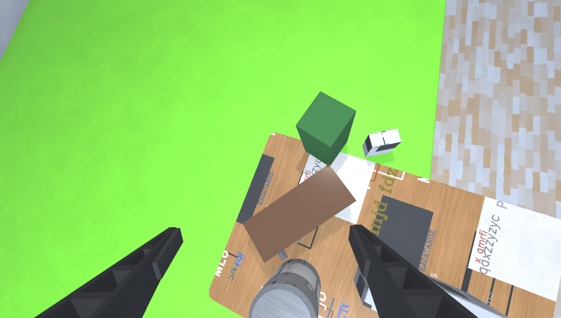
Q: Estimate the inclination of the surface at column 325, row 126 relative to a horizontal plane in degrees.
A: 0°
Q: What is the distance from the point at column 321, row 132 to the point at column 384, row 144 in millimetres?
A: 98 mm
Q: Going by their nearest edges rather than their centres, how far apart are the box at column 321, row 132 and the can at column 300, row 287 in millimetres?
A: 143 mm
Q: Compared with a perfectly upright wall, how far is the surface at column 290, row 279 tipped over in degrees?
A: 0°
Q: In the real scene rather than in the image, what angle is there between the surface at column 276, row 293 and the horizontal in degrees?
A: 0°
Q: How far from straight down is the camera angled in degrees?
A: 17°
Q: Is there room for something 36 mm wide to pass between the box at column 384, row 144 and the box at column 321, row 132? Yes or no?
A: No
